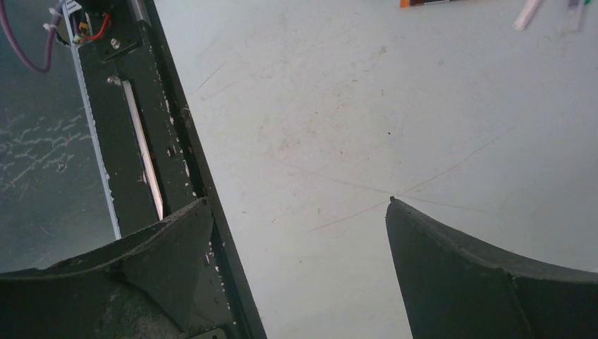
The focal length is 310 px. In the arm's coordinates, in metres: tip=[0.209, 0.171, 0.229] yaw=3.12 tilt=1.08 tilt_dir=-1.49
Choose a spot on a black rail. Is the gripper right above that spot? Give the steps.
Black rail: at (169, 141)
Spot straight below the gripper: (334, 216)
Offset right in the image ≈ -0.224 m
Offset up in the image ≈ 0.102 m
Image right, in the arm's axes = (cos(yaw), sin(yaw)) = (cos(3.12), sin(3.12)) = (-1.000, 0.022)
Image up, in the arm's axes = (-sin(yaw), cos(yaw)) = (-0.022, -1.000)
Move = offset right · image right + offset up · image up = -0.224 · (-1.000, 0.022) + 0.102 · (-0.022, -1.000) = (0.222, -0.107) m
New position = tip + move = (0.209, 0.171) + (0.222, -0.107) = (0.431, 0.064) m
Distance to move = √(0.222² + (-0.107)²) = 0.246 m
Lined up (within 0.02 m)? 0.246 ≥ 0.02, so no
